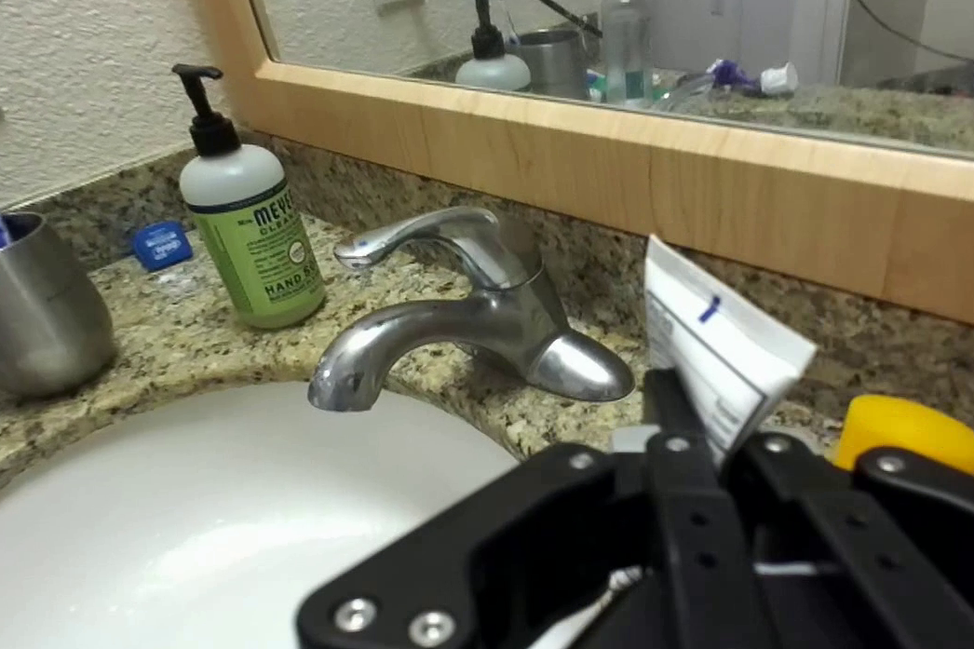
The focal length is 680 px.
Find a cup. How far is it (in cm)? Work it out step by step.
Position in the image: (34, 307)
Edges: (46, 220), (46, 398)
Apparent span = 398 - 220 = 178 px
True span ≈ 11.9 cm
Distance from the camera = focal length * true span / apparent span = 680 * 11.9 / 178 = 45.5 cm
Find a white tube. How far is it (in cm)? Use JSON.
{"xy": [726, 341], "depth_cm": 14.3}
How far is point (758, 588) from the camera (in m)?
0.08
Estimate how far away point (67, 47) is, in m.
0.59
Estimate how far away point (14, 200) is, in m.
0.59
